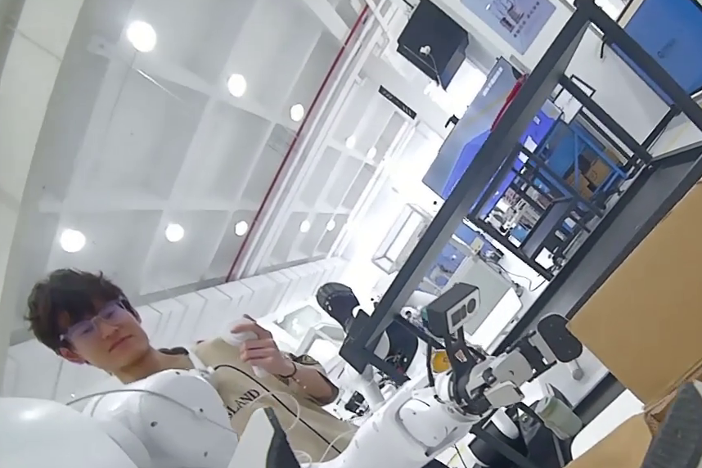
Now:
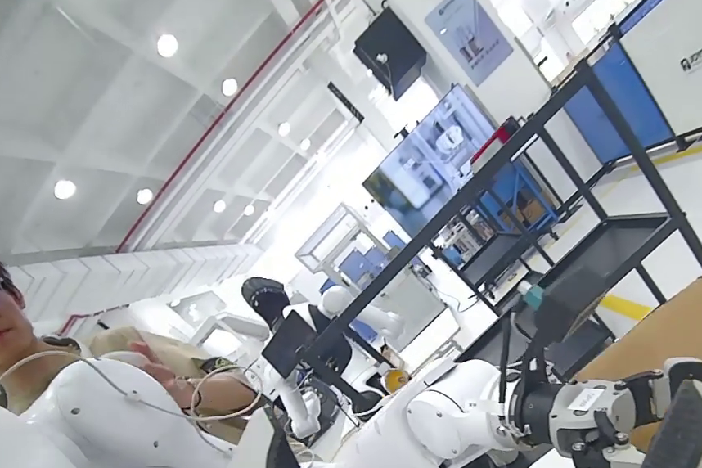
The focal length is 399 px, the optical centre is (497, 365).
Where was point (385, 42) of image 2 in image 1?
[426, 32]
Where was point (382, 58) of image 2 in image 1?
[425, 50]
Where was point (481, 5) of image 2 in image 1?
out of view
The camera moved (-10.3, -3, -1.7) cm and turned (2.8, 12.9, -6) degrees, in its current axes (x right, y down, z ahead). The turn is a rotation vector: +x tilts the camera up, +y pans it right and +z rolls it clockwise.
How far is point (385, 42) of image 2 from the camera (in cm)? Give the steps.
In image 1: (426, 32)
Lens distortion: too large to triangulate
Depth: about 362.0 cm
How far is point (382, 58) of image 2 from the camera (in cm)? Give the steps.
In image 1: (425, 50)
Lens distortion: too large to triangulate
Depth: about 367.4 cm
